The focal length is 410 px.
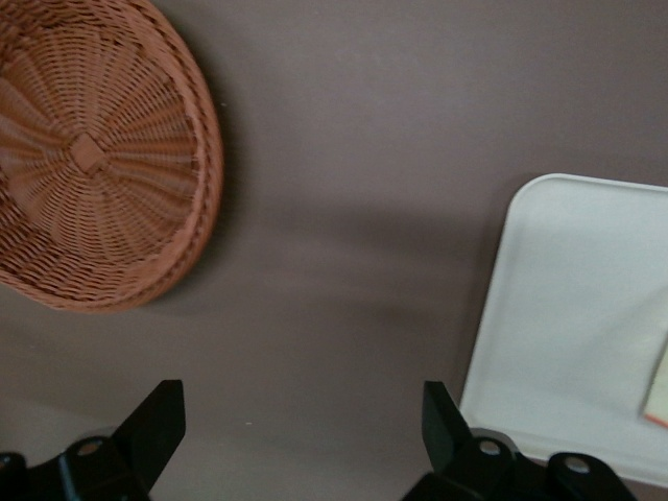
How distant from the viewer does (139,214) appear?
1.267ft

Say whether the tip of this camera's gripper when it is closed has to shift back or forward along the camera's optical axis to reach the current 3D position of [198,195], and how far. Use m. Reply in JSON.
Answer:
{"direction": "forward", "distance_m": 0.162}

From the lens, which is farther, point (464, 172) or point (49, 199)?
point (49, 199)

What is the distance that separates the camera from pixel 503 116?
12.66 inches

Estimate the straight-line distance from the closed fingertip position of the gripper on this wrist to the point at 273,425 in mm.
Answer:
313

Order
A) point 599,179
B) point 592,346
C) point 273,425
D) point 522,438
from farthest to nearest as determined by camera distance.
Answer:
point 273,425 > point 522,438 > point 592,346 > point 599,179

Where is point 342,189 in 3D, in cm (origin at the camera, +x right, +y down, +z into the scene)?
(0.5, -5.9, 35.9)

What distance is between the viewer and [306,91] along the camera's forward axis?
1.123 ft

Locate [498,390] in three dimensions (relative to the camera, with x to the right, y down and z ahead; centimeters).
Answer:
(15.4, 12.9, 38.4)

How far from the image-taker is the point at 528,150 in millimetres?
325

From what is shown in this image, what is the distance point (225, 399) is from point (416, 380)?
0.685ft

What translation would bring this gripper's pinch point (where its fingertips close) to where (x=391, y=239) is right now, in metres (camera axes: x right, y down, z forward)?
(0.062, -0.067, 0.200)

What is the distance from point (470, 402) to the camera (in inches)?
15.34

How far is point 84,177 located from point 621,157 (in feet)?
1.547

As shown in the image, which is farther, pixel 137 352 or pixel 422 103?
pixel 137 352

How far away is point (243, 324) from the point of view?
0.414 m

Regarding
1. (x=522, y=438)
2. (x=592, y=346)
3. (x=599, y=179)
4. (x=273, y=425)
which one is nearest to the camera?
(x=599, y=179)

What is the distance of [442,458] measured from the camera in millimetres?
120

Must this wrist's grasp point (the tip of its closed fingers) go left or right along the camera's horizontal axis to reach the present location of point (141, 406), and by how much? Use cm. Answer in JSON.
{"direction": "left", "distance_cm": 4.9}

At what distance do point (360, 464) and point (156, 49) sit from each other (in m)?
0.442

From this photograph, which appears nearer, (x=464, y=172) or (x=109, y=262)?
(x=464, y=172)

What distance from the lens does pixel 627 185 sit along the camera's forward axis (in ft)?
1.041

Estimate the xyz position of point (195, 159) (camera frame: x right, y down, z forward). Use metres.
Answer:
(-0.126, -0.087, 0.361)

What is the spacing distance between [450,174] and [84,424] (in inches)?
20.11

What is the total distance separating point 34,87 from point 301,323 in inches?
13.02

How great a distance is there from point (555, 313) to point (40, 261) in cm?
49.2

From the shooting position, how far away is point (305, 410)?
16.90 inches
